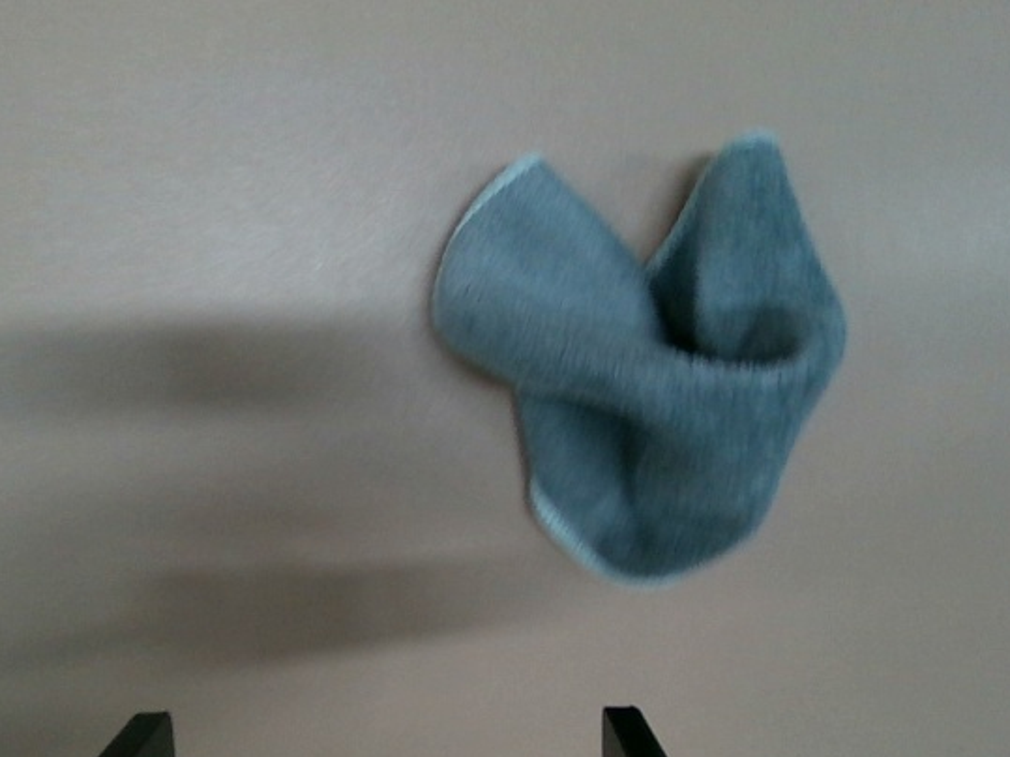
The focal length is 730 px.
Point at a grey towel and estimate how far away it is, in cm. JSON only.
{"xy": [669, 379], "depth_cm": 21.5}
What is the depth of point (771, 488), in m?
0.24
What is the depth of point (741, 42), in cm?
25.4
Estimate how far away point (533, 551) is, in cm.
27.6
